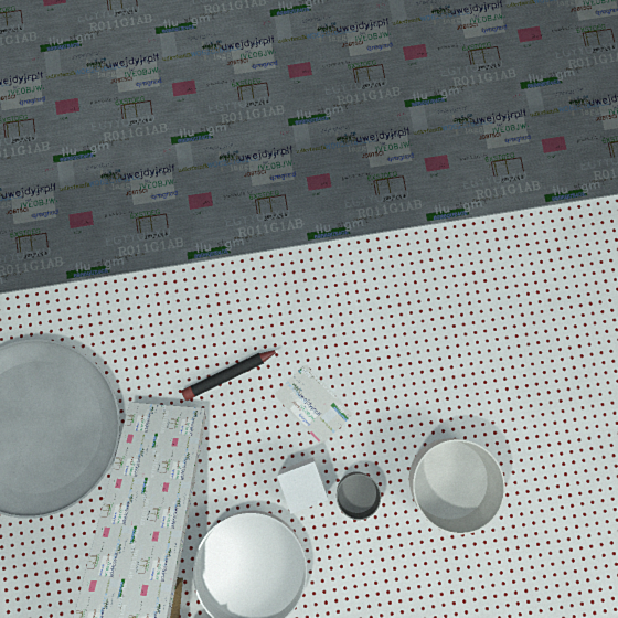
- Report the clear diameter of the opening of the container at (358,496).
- 5.0 centimeters
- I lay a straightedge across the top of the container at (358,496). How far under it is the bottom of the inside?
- 2.5 centimeters
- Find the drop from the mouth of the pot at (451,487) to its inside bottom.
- 5.1 centimeters
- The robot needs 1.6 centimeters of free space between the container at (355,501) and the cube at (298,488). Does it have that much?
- no
